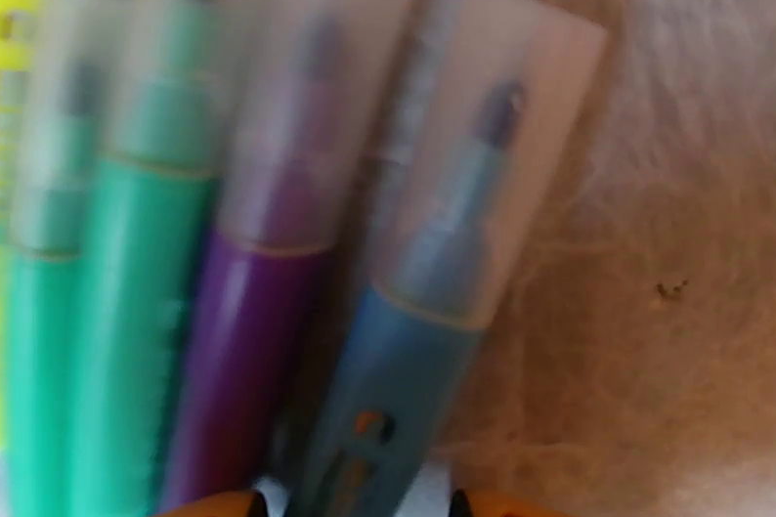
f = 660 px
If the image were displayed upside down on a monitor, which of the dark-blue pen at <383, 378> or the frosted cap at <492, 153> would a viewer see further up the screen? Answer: the dark-blue pen
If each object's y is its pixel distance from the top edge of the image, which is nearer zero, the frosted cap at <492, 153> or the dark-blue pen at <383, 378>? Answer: the frosted cap
